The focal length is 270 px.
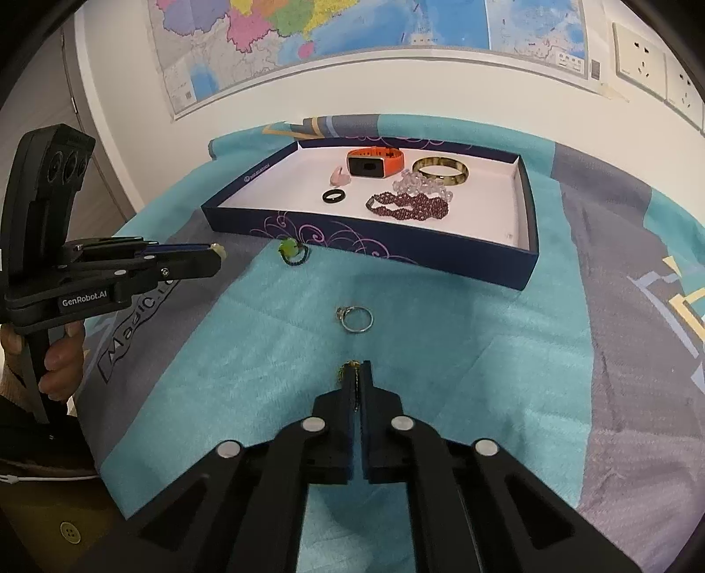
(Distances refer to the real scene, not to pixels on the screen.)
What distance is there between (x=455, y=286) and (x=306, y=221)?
113 mm

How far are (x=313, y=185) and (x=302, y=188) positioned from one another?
0.012m

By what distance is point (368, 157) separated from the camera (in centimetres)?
25.4

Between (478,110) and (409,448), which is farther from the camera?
(478,110)

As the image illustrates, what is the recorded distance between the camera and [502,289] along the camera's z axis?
15.3 cm

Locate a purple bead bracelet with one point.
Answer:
[414,205]

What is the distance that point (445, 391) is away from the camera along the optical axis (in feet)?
0.398

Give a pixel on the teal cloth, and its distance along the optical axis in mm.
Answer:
(463, 353), 132 mm

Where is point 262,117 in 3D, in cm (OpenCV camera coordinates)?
(-18.3, -37.4, 42.3)

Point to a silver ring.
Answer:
(355, 318)

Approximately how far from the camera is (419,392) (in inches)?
4.86

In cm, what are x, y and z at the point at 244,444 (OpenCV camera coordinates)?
(-5.6, 7.1, 11.7)

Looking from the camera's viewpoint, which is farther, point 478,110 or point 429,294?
point 478,110

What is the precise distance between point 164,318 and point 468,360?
0.738 feet

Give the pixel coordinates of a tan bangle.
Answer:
[441,172]

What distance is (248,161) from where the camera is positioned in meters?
0.414

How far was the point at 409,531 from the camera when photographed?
0.268 ft

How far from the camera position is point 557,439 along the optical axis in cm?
9.1

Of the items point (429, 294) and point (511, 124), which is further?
point (511, 124)

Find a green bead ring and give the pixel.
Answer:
(293, 252)

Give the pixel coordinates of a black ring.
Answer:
[334,195]

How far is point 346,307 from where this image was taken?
6.45 inches

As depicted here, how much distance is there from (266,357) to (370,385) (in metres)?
0.075
